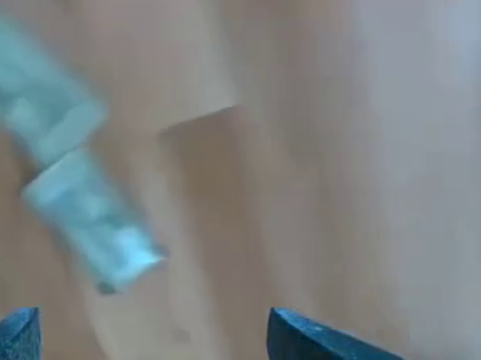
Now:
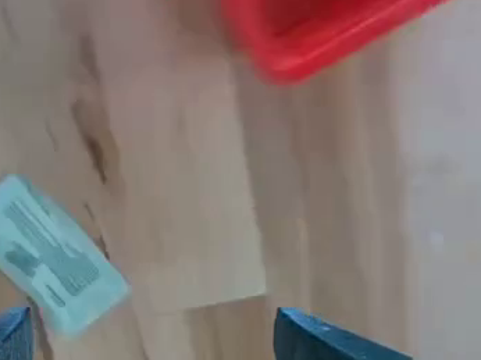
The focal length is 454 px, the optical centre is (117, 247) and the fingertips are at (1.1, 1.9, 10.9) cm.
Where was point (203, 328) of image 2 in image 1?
[178, 147]
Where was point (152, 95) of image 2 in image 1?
out of view
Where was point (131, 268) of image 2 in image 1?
[105, 91]
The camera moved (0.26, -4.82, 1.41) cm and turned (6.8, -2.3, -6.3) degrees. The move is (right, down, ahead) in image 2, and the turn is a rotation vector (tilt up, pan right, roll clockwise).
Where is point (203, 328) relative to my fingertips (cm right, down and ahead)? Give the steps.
In image 1: (178, 147)
Lens distortion: small
Corrected for the turn = (178, 147) rotated by (-6.8, 2.3, 6.3) degrees = (203, 210)
Parallax in y = 210 - 328 = -118 px
Pixels from centre = 210 - 247 = -37 px
Depth = (focal length * move down - pixels from centre * move ahead) / parallax = (454 * (-4.82) - (-37) * 1.41) / (-118) = (-2188.28 - (-52.17)) / (-118) = -2136.11 / (-118) = 18.1 cm
Right of the camera = (x - centre x) * depth / focal length = (203 - 117) * 18.1 / 454 = 3.4 cm
Down from the camera = (y - centre y) * depth / focal length = (328 - 247) * 18.1 / 454 = 3.2 cm
Offset = (right, down, depth) - fingertips = (3.4, 3.2, 18.1) - (1.1, 1.9, 10.9) = (2.3, 1.3, 7.2) cm
Between the fingers? no
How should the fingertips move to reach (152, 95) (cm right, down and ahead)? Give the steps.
In image 1: out of view, so can't triangulate
Depth ≈ 15.9 cm
Right of the camera = (x - centre x) * depth / focal length = (152 - 117) * 15.9 / 454 = 1.2 cm
Down from the camera = (y - centre y) * depth / focal length = (95 - 247) * 15.9 / 454 = -5.3 cm
Offset = (right, down, depth) - fingertips = (1.2, -5.3, 15.9) - (1.1, 1.9, 10.9) = (0.1, -7.2, 5.0) cm
Between the fingers? no
